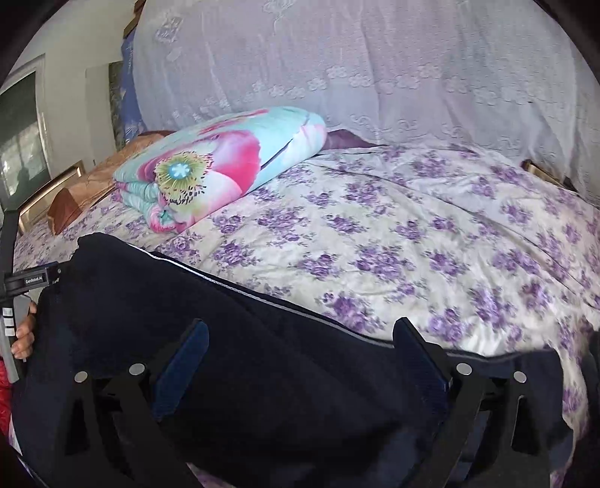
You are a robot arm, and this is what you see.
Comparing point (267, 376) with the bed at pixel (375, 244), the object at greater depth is the bed at pixel (375, 244).
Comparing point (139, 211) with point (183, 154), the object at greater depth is point (139, 211).
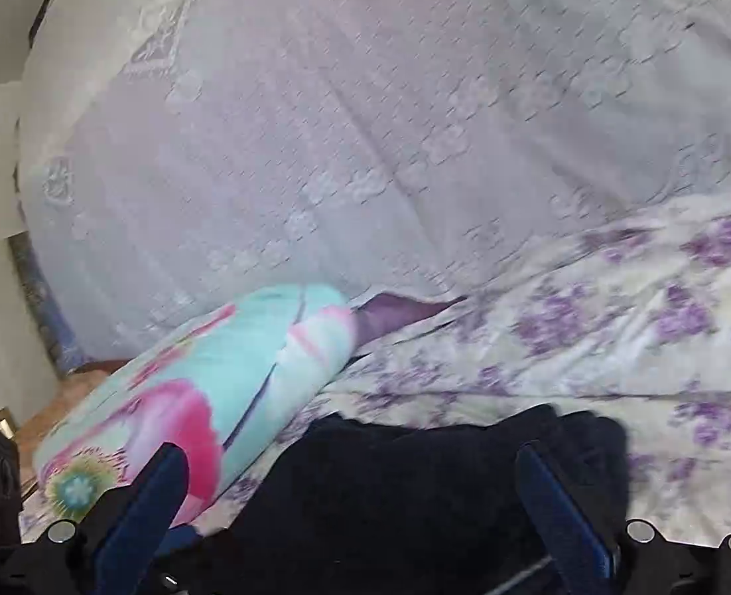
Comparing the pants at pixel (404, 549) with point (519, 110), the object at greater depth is point (519, 110).
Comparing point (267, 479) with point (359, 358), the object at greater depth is point (359, 358).
